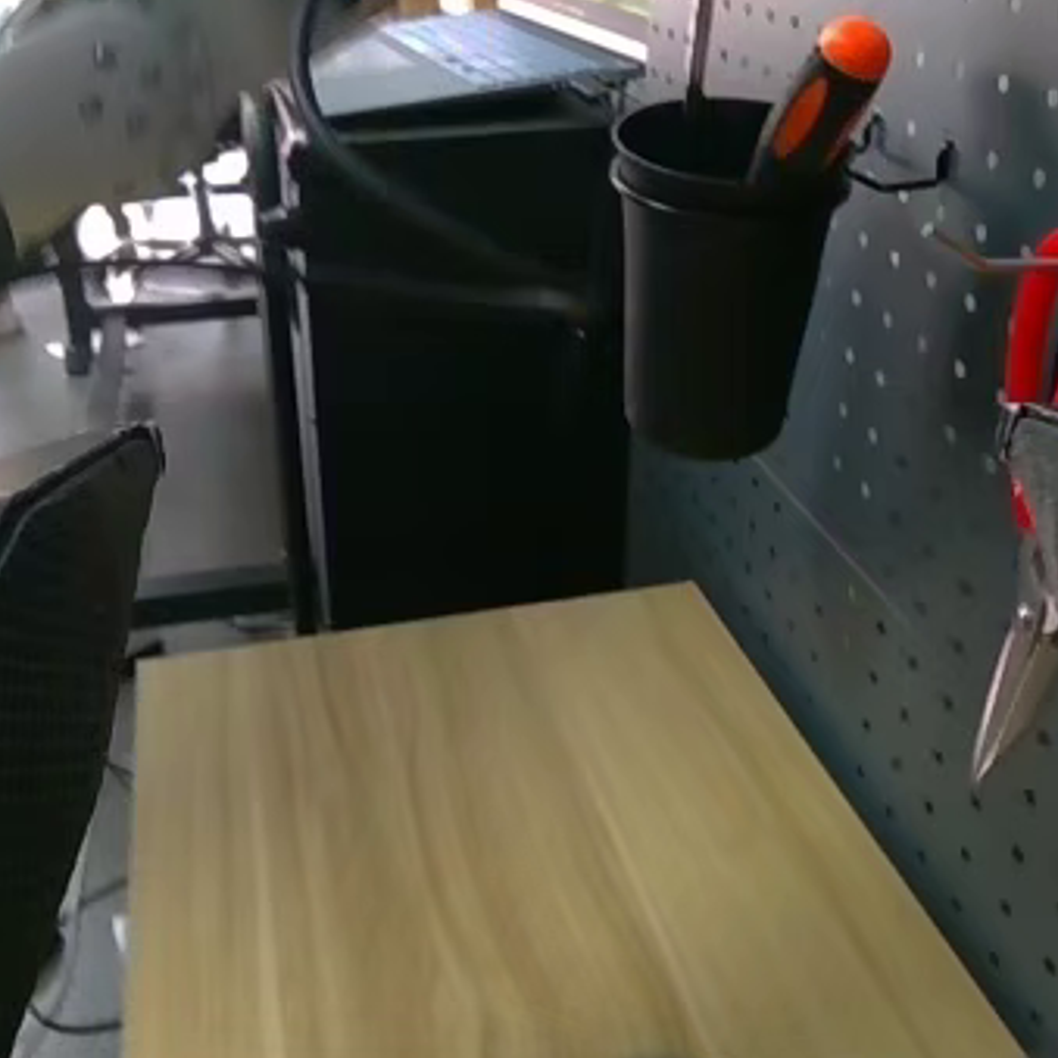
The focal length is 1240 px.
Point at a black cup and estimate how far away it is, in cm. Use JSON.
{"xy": [713, 273], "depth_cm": 40.2}
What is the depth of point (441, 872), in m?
0.472
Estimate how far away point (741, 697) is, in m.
0.565
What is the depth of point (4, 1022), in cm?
7.3
